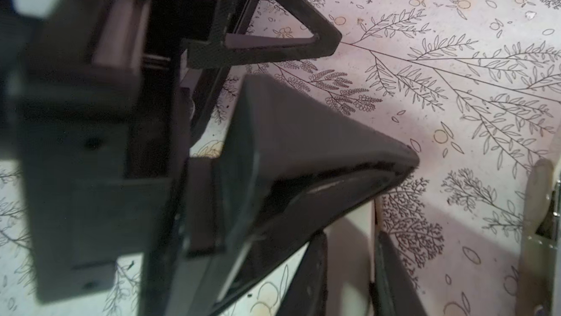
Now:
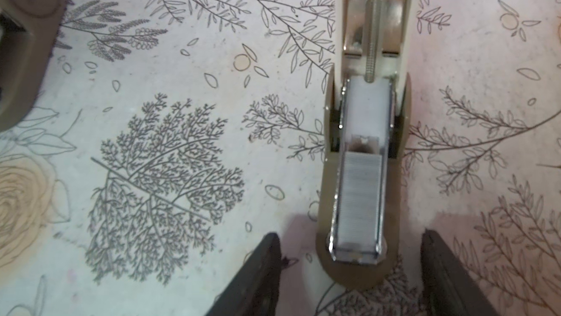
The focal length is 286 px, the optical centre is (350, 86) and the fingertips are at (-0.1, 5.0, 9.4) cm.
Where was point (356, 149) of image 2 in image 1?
out of view
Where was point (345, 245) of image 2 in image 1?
out of view
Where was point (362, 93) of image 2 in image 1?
out of view
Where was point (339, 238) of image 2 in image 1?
out of view
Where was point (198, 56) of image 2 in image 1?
[405, 124]
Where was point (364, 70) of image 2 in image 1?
out of view
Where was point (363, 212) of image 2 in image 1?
out of view
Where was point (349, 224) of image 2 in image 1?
out of view
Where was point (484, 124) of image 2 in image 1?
out of view
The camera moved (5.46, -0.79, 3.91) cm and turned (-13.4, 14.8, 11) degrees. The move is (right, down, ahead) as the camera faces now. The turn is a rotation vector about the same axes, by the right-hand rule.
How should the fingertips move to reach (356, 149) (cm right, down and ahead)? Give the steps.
Match in image 1: out of view, so can't triangulate
Estimated depth ~ 9.2 cm
Right of the camera = (x - centre x) * depth / focal length = (356 - 350) * 9.2 / 286 = 0.2 cm
Down from the camera = (y - centre y) * depth / focal length = (149 - 86) * 9.2 / 286 = 2.0 cm
Offset = (right, down, depth) - fingertips = (0.2, 2.0, 9.2) - (-0.1, 5.0, 9.4) = (0.3, -3.0, -0.2) cm
Between the fingers? no
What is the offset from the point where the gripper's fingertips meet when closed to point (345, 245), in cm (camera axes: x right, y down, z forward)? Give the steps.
Match in image 1: out of view, so can't triangulate
Estimated depth ~ 8.6 cm
Right of the camera ~ -0.2 cm
Down from the camera ~ 4.5 cm
Offset = (right, down, depth) - fingertips = (-0.2, 4.5, 8.6) - (-0.1, 5.0, 9.4) = (-0.1, -0.5, -0.8) cm
Between the fingers? yes
